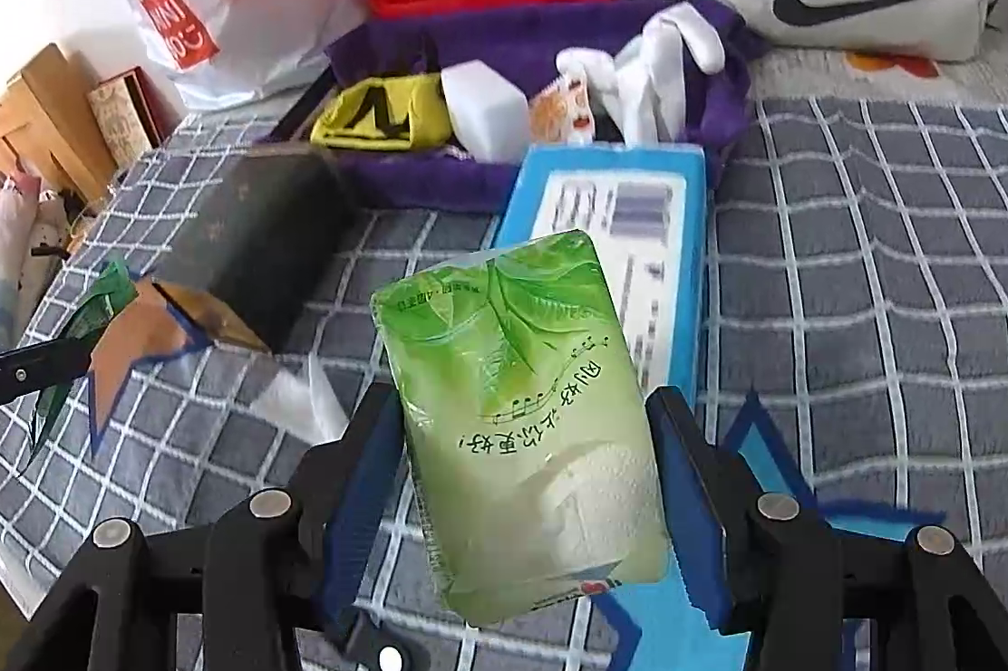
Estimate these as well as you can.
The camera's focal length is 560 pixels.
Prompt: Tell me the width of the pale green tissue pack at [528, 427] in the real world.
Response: 4.8cm

